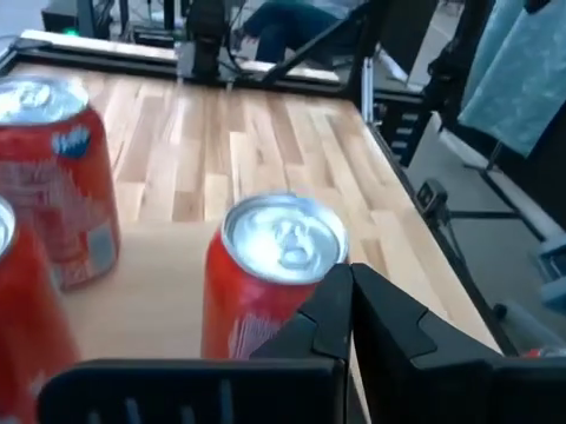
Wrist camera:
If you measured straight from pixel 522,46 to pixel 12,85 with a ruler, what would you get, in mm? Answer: Approx. 2598 mm.
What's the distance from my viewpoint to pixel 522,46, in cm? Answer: Approx. 210.3 cm.
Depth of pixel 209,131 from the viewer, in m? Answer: Approx. 0.742 m.
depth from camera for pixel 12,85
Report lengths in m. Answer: Approx. 0.223 m.
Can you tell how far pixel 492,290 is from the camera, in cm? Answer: Approx. 172.6 cm.
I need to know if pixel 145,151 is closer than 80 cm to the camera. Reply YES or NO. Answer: YES.
